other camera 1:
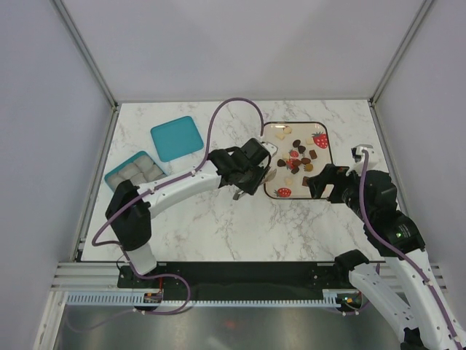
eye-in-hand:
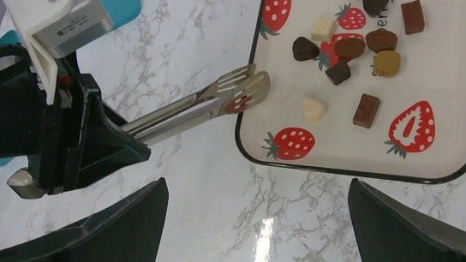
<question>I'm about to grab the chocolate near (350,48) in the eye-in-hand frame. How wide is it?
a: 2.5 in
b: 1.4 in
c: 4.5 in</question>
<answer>b</answer>
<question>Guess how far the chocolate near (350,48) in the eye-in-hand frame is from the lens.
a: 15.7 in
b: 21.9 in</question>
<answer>a</answer>
